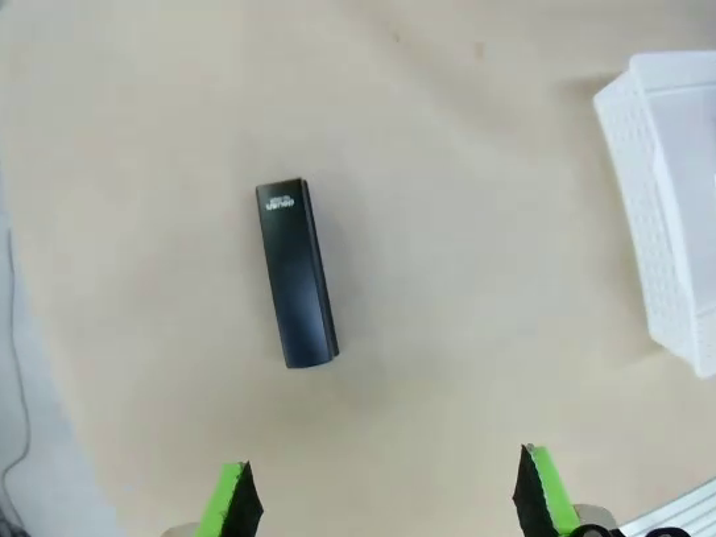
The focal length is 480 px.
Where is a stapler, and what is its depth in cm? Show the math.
Location: (297, 275)
Edge pixels: (279, 183), (313, 365)
Span in pixels = √((313 - 279)² + (365 - 183)²) = 185 px
Real span ≈ 10.9 cm
Depth = focal length · real span / span in pixels = 480 · 10.9 / 185 = 28.3 cm
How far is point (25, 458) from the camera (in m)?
1.117
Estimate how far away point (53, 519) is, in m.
1.156
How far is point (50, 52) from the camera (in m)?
0.277
